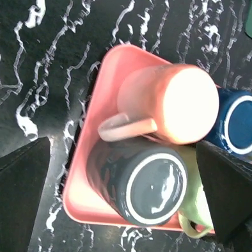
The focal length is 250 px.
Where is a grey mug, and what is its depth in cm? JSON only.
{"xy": [148, 187], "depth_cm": 23.7}
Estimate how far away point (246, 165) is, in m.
0.100
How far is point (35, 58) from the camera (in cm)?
26.5
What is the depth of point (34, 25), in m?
0.262
